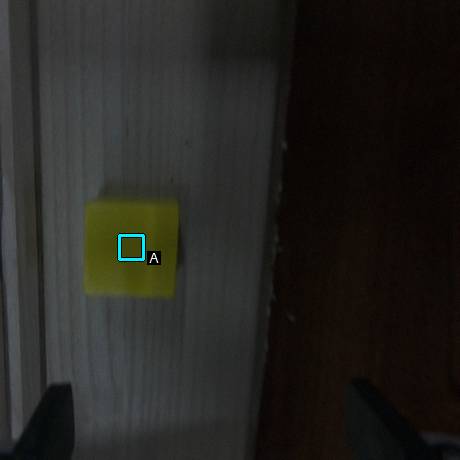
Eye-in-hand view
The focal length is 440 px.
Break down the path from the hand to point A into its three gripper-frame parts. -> Left by 0.034 m, then up by 0.041 m, then forward by 0.075 m.
